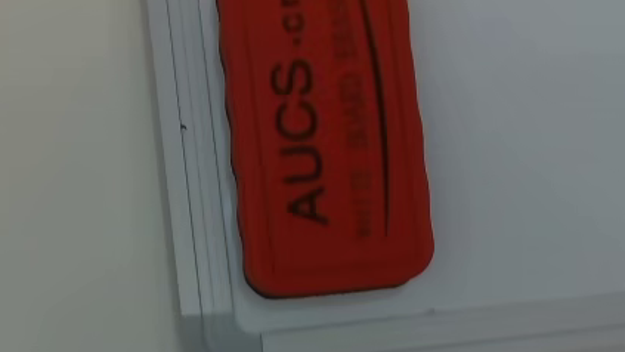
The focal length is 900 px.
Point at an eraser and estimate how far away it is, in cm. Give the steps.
Pixel: (327, 141)
Edge pixels: (231, 128), (418, 109)
Span in pixels = √((418 - 231)² + (128 - 109)²) = 188 px
Physical span ≈ 5.9 cm
Depth = focal length · physical span / span in pixels = 900 · 5.9 / 188 = 28.2 cm
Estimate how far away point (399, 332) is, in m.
0.293
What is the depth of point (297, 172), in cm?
28.1
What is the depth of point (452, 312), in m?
0.295
